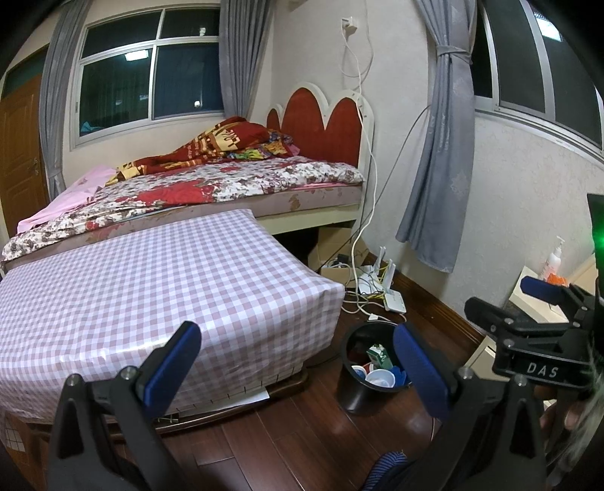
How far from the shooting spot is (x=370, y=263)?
1.342 meters

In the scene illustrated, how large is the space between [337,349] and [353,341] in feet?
0.754

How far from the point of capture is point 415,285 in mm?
1075

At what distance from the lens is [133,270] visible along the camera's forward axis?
0.479 meters

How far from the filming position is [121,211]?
2.201 feet

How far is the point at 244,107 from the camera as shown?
1883 millimetres

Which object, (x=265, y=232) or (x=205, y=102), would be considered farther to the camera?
(x=205, y=102)

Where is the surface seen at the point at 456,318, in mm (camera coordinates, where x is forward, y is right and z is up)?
(863, 755, -286)

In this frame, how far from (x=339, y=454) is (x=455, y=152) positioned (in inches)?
40.32

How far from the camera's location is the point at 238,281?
46.0cm

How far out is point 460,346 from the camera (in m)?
0.793

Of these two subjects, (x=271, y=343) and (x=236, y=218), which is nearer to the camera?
(x=271, y=343)

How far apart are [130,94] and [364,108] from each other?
2097 millimetres

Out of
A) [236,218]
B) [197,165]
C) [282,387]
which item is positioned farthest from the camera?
[197,165]

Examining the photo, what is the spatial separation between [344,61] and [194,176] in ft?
3.839

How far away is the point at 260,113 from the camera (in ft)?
6.622

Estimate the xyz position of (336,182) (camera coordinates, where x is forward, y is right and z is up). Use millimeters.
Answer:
(1117, 205, 378)
